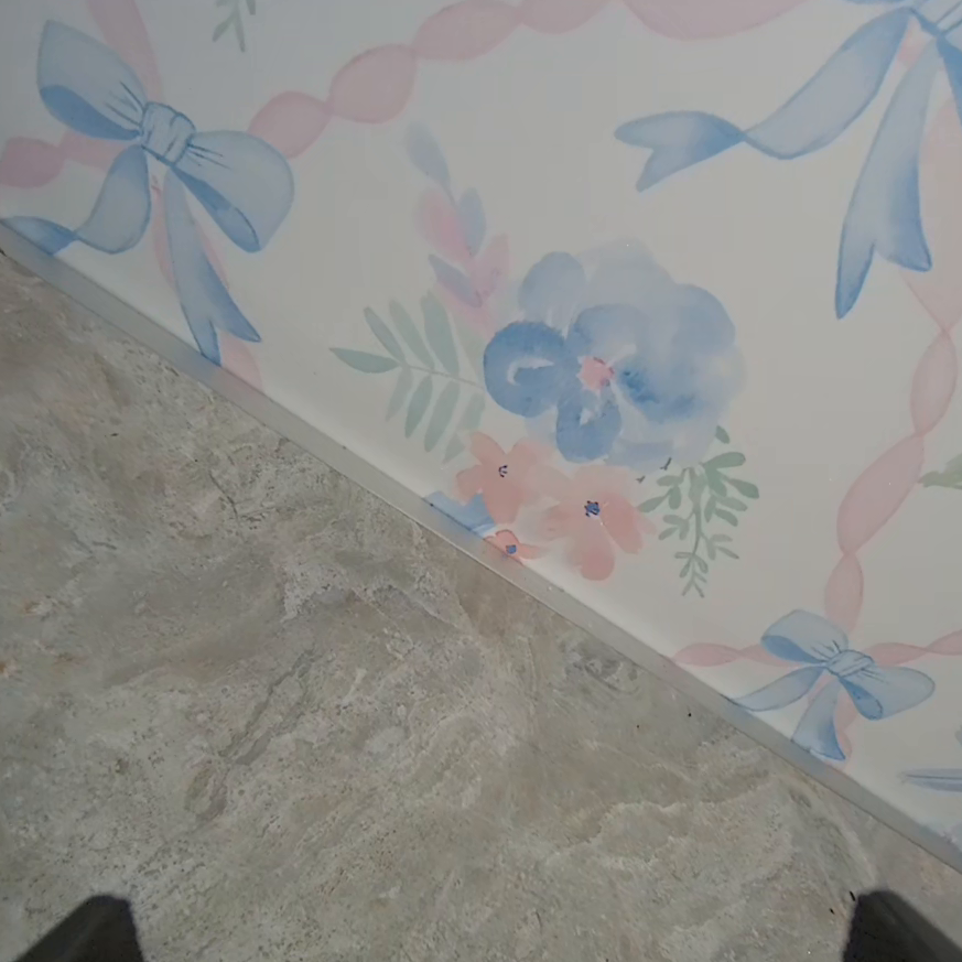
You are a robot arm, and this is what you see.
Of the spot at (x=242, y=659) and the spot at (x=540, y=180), the spot at (x=242, y=659) is lower.
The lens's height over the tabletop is thirty-four centimetres.
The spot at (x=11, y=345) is zero centimetres above the tabletop.
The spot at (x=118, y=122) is eight centimetres above the tabletop.
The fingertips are twenty-five centimetres off the tabletop.
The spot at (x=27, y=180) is two centimetres above the tabletop.
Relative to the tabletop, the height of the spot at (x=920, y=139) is thirty-three centimetres.
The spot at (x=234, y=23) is seventeen centimetres above the tabletop.
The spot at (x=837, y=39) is thirty-three centimetres above the tabletop.
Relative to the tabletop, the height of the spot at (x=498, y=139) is twenty centimetres.
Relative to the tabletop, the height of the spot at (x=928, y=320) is twenty-seven centimetres.
